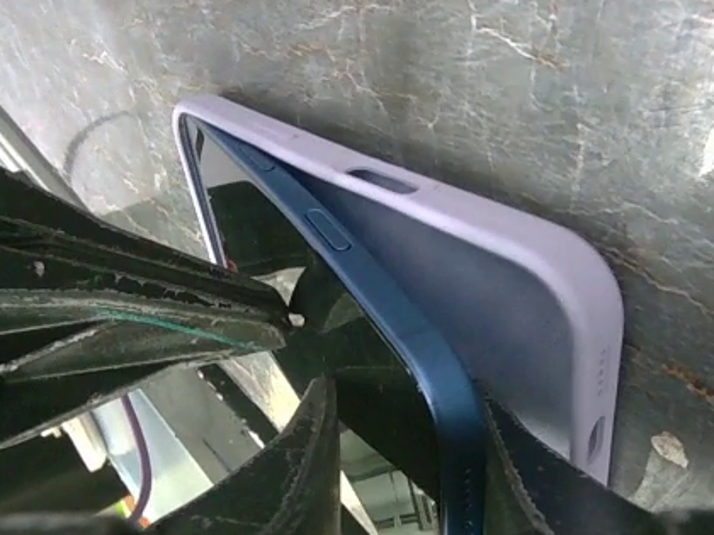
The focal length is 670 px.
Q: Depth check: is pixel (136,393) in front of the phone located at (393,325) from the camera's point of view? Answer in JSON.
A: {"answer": false}
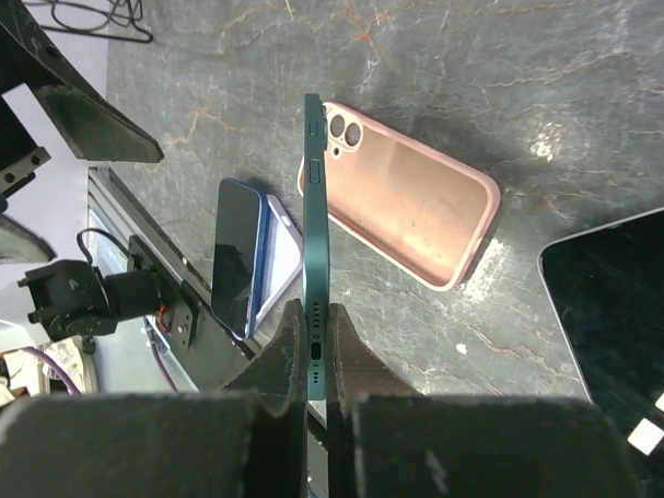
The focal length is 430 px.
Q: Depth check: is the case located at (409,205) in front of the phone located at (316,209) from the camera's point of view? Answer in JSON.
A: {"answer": false}
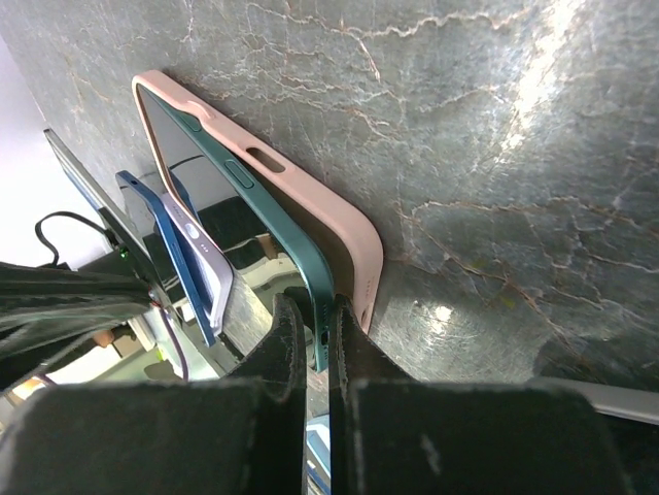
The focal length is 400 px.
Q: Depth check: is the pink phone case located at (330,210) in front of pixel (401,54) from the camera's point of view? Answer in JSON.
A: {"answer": false}
